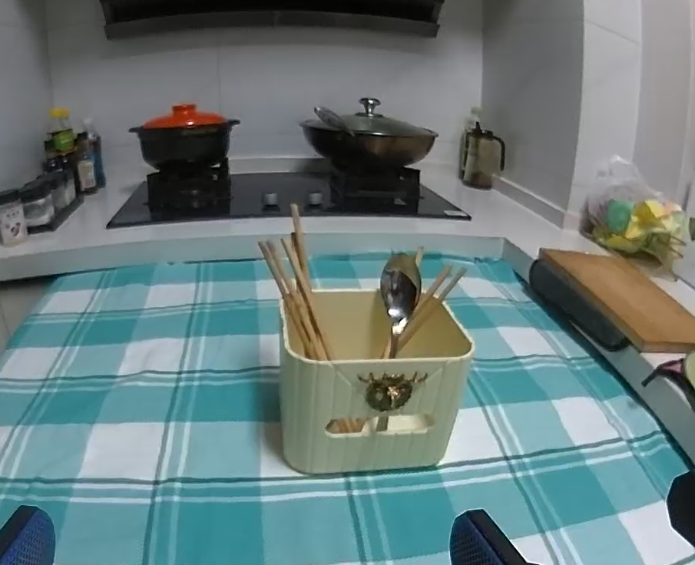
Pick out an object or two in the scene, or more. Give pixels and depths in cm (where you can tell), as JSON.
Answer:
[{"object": "red-lidded pot", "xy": [185, 134], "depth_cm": 94.0}, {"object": "stove", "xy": [289, 199]}, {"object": "cream utensil holder", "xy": [375, 399], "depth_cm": 37.4}, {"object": "metal spoon", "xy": [398, 299], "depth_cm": 45.4}, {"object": "wok", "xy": [369, 138], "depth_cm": 97.7}, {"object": "teal checked tablecloth", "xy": [177, 560], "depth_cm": 30.0}]

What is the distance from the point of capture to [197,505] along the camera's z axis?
353 millimetres

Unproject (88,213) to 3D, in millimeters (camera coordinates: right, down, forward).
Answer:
(-570, -178, 954)

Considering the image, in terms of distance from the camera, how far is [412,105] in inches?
53.58

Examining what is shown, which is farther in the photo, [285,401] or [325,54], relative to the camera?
[325,54]

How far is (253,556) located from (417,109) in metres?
1.32

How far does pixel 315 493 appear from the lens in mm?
382

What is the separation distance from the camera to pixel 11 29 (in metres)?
0.80

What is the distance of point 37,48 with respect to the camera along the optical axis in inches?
37.92

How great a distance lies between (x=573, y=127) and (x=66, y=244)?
110.5cm

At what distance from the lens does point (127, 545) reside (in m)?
0.30

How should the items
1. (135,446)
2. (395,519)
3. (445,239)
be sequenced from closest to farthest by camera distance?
(395,519) → (135,446) → (445,239)

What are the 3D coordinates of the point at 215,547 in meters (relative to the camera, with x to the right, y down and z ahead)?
(-0.098, 0.206, 0.317)

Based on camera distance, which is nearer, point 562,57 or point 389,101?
point 562,57

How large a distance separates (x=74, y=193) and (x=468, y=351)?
102.6cm

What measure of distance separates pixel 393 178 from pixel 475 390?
0.67m

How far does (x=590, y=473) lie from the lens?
16.85 inches

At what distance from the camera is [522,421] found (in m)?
0.50
